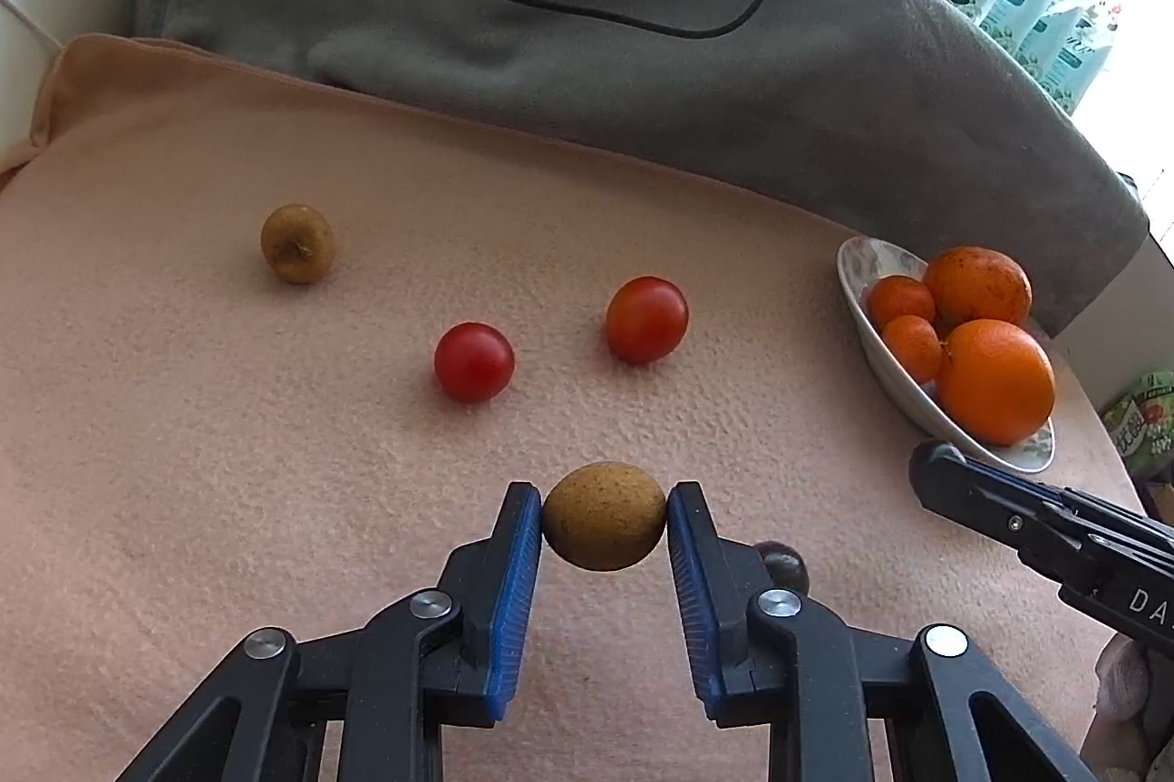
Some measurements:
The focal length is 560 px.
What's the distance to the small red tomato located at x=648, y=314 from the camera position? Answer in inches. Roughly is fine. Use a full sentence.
The small red tomato located at x=648, y=314 lies at roughly 8 in from the camera.

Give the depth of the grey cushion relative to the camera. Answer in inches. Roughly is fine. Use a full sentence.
The grey cushion sits 11 in from the camera.

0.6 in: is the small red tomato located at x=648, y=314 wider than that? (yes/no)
Yes.

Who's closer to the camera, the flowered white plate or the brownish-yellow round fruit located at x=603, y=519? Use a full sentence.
When the flowered white plate and the brownish-yellow round fruit located at x=603, y=519 are compared by distance to the camera, the closer is the brownish-yellow round fruit.

